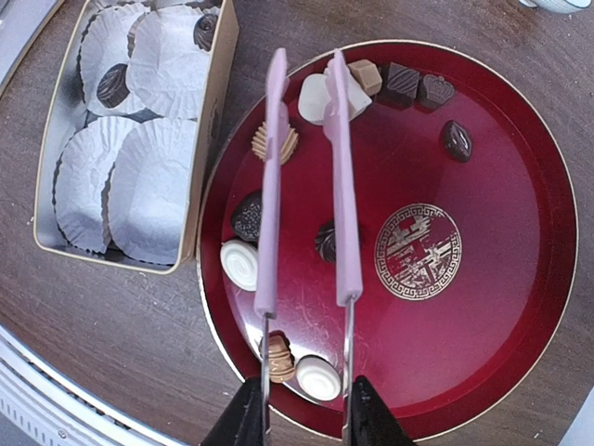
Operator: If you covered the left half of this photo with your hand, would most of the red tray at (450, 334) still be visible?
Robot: yes
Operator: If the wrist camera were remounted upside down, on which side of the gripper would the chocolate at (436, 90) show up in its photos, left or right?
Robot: left
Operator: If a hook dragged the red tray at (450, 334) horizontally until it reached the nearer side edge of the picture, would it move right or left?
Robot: right
